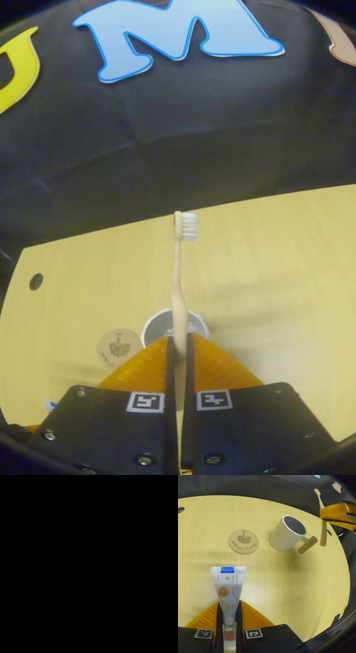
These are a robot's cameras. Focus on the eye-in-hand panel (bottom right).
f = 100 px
From the lens, the dark printed sprig at pixel column 242, row 541 is about 301 millimetres away.
From where the picture was taken, the light wooden peg handle at pixel column 308, row 545 is about 301 millimetres away.
The distance of pixel column 209, row 506 from the light wooden peg handle at pixel column 308, row 545 is about 427 millimetres.
From the viewpoint of this photo, pixel column 227, row 529 is 297 millimetres away.
In camera coordinates, pixel column 209, row 506 has a depth of 305 millimetres.
Seen from the camera, pixel column 233, row 618 lies at a depth of 104 millimetres.
Measured from the camera, the closer of pixel column 276, row 543 and pixel column 200, row 631 is pixel column 200, row 631.
Measured from the camera, pixel column 207, row 490 is 331 millimetres away.
